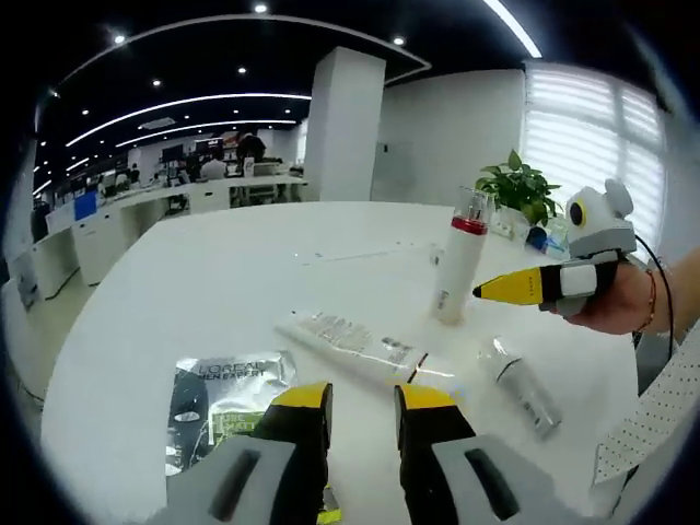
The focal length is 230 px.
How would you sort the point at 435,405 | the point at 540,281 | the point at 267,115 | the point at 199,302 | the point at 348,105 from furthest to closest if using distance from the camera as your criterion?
the point at 267,115, the point at 348,105, the point at 199,302, the point at 540,281, the point at 435,405

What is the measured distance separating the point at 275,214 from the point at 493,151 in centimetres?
233.9

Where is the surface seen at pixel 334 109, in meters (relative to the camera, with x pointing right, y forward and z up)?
(-0.292, 2.056, 1.851)

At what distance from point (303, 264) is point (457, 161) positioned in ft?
8.520

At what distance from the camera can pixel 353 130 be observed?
2287 mm

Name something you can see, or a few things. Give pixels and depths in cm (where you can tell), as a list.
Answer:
- white pump bottle (456, 273): 25.0 cm
- white table (197, 284): 28.9 cm
- white tube (356, 343)
- small silvery bottle (526, 383): 15.7 cm
- potted plant (516, 193): 74.0 cm

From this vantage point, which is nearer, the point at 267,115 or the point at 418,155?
the point at 418,155

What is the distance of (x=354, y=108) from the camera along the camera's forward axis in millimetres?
2148

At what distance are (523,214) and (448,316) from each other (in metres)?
0.764

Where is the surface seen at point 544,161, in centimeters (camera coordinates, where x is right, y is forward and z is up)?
(178.4, 149.8, 112.9)

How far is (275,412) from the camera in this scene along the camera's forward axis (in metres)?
0.075

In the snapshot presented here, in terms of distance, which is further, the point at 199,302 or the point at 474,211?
the point at 199,302

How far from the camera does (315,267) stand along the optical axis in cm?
38.3

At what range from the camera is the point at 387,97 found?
286.9 cm

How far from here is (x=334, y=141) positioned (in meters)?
2.253

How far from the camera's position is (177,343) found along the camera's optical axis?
0.183 m

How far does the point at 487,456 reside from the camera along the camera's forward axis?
4.6 centimetres

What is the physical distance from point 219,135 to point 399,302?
19.483 feet
